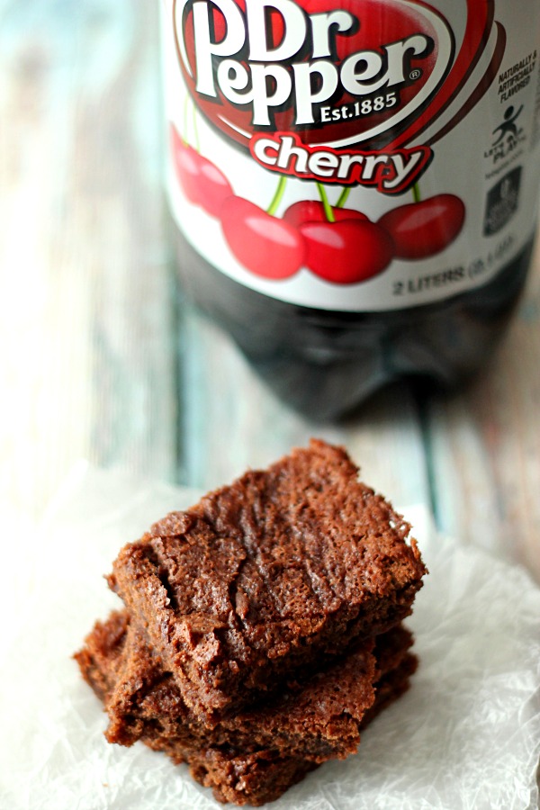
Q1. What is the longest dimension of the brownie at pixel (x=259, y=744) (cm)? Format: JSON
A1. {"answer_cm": 6.8}

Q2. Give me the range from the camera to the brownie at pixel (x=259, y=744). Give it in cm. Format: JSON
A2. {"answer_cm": 38.2}

